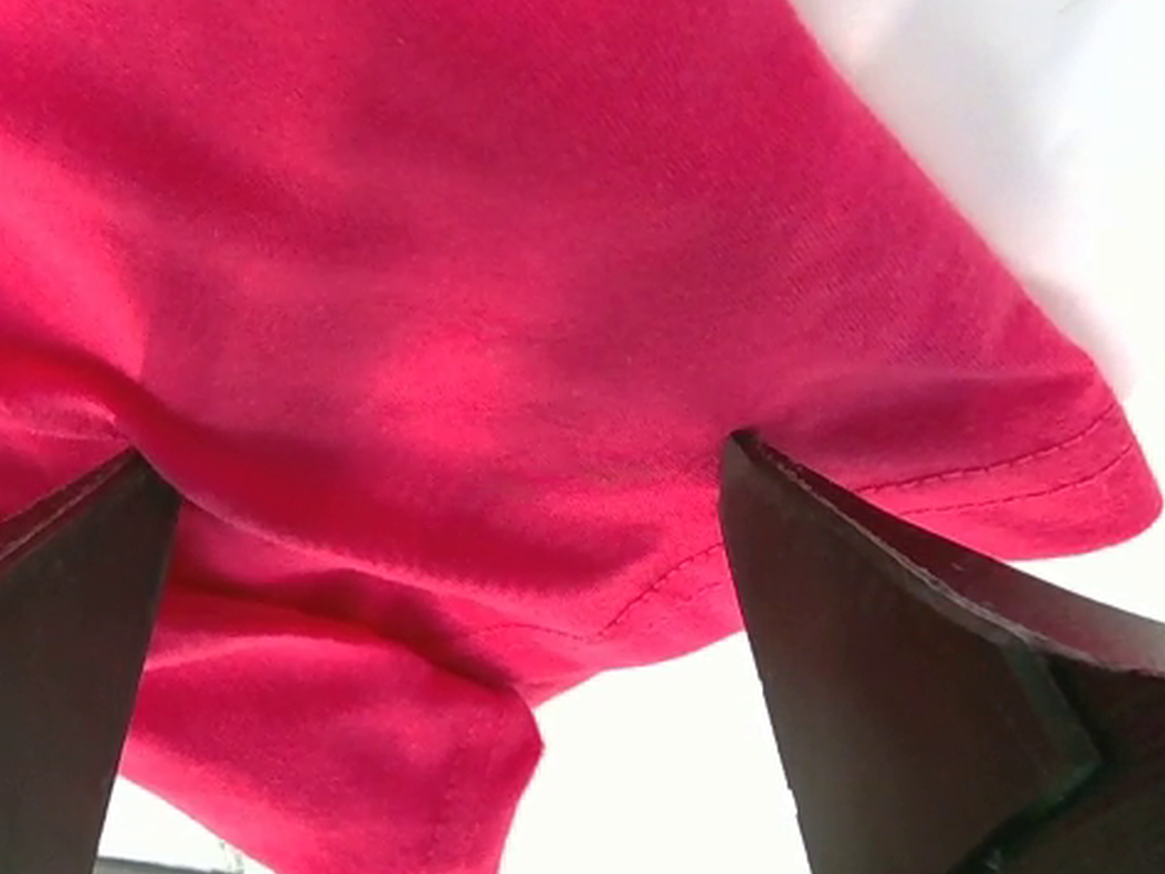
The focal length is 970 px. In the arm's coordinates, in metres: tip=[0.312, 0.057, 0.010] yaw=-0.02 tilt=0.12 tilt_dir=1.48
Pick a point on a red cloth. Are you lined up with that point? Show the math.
Red cloth: pixel (290, 117)
Spot straight below the gripper: (444, 462)
Gap right in the image ≈ -0.016 m
Gap up in the image ≈ 0.063 m
Image right, in the arm's axes = (cos(yaw), sin(yaw)) = (cos(-0.02), sin(-0.02)) = (1.000, -0.020)
Image up, in the arm's axes = (-sin(yaw), cos(yaw)) = (0.020, 1.000)
Move = gap right × image right + gap up × image up = -0.016 × (1.000, -0.020) + 0.063 × (0.020, 1.000) = (-0.015, 0.063) m
Target = tip + move = (0.312, 0.057) + (-0.015, 0.063) = (0.297, 0.120) m
Length of the move = √((-0.015)² + 0.063²) = 0.065 m
Lined up (within 0.02 m)? 0.065 ≥ 0.02, so no
